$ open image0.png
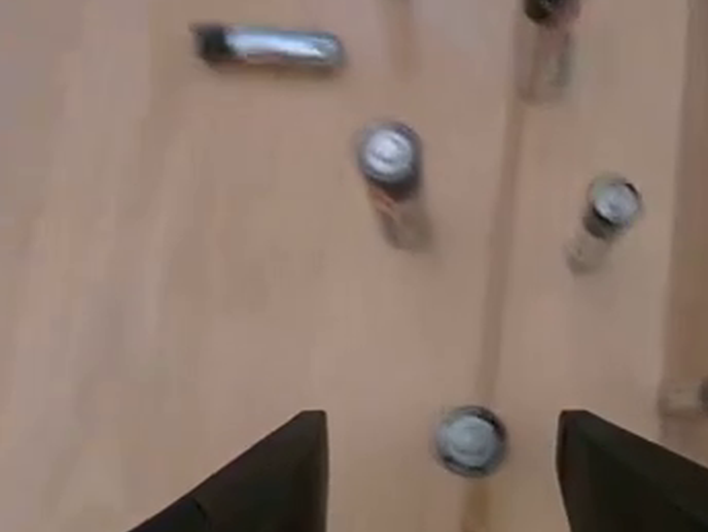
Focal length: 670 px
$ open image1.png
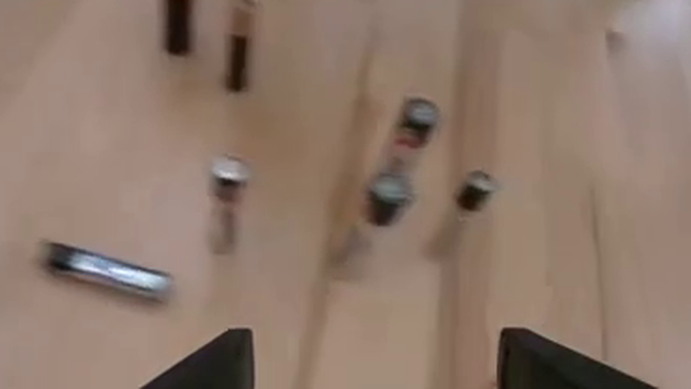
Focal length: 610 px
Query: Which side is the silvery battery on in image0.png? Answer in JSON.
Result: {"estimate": "right"}
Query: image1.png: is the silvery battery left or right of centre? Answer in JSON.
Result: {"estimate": "left"}
